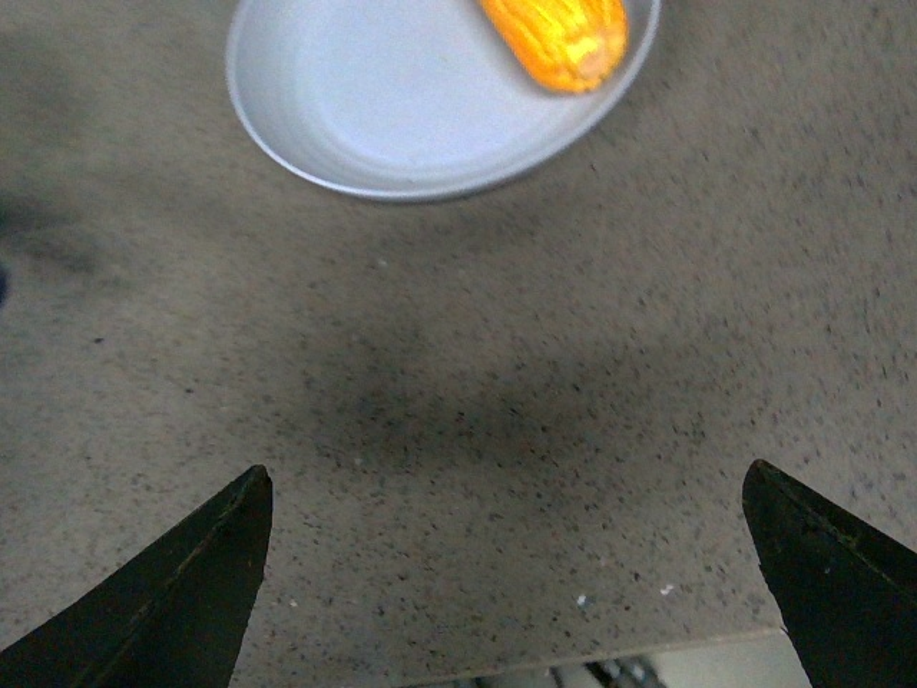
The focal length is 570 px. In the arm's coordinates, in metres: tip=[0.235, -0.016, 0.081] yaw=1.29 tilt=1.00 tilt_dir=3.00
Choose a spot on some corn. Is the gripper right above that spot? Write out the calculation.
Corn: pixel (559, 32)
Where the gripper would land: (546, 563)
Gap right in the image ≈ 0.020 m
Gap up in the image ≈ 0.211 m
Image right, in the arm's axes = (cos(yaw), sin(yaw)) = (cos(1.29), sin(1.29)) = (0.277, 0.961)
Image up, in the arm's axes = (-sin(yaw), cos(yaw)) = (-0.961, 0.277)
Move = gap right × image right + gap up × image up = 0.020 × (0.277, 0.961) + 0.211 × (-0.961, 0.277) = (-0.197, 0.078) m
Goal = tip + move = (0.235, -0.016) + (-0.197, 0.078) = (0.038, 0.062) m
Distance to move = √((-0.197)² + 0.078²) = 0.212 m
Lined up (within 0.02 m)? 0.212 ≥ 0.02, so no
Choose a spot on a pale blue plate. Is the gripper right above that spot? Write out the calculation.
Pale blue plate: pixel (416, 99)
Where the gripper would land: (546, 563)
Gap right in the image ≈ -0.055 m
Gap up in the image ≈ 0.226 m
Image right, in the arm's axes = (cos(yaw), sin(yaw)) = (cos(1.29), sin(1.29)) = (0.277, 0.961)
Image up, in the arm's axes = (-sin(yaw), cos(yaw)) = (-0.961, 0.277)
Move = gap right × image right + gap up × image up = -0.055 × (0.277, 0.961) + 0.226 × (-0.961, 0.277) = (-0.232, 0.010) m
Goal = tip + move = (0.235, -0.016) + (-0.232, 0.010) = (0.003, -0.006) m
Distance to move = √((-0.232)² + 0.010²) = 0.232 m
Lined up (within 0.02 m)? 0.232 ≥ 0.02, so no
